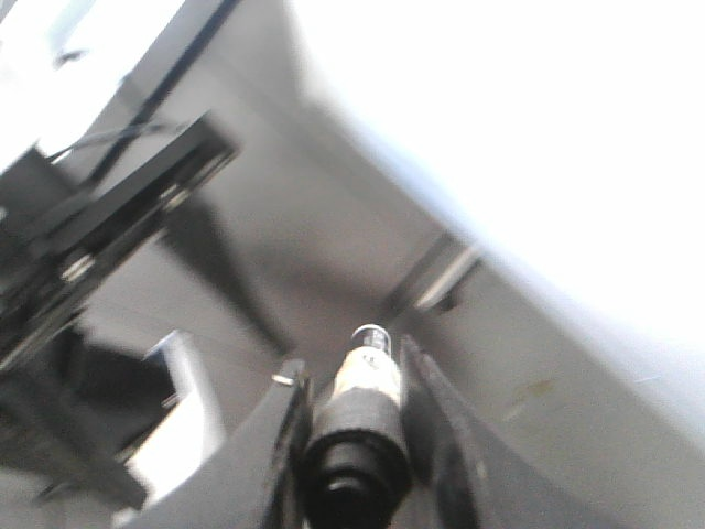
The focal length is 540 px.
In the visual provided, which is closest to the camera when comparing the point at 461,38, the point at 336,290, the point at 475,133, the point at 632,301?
the point at 632,301

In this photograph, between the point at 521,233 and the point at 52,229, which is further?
the point at 521,233

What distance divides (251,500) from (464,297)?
122.3cm

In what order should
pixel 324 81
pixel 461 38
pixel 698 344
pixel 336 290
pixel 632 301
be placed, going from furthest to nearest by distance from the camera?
pixel 336 290 → pixel 324 81 → pixel 461 38 → pixel 632 301 → pixel 698 344

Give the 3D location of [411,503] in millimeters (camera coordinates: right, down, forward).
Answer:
(8, 31, 66)

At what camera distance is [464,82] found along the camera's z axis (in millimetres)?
397

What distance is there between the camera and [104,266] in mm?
209

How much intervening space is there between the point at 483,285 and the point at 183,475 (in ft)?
2.879

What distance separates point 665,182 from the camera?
0.918ft

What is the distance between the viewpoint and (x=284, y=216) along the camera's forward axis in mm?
996

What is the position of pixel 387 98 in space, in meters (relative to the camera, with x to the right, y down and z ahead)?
(0.037, -0.148, 0.524)

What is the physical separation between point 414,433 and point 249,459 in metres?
0.026

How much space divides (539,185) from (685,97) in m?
0.131

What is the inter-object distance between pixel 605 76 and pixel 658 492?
34.07 inches

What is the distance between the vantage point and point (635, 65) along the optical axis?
0.266 metres

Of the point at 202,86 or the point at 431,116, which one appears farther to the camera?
the point at 202,86

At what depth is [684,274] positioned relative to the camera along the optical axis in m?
0.297

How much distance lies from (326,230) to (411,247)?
23.0cm

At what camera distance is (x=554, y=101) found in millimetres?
325

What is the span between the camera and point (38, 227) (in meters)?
0.180

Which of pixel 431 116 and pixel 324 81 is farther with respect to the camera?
pixel 324 81

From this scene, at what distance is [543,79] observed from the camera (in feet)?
1.069

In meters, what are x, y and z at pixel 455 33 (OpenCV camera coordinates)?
(0.074, -0.153, 0.382)
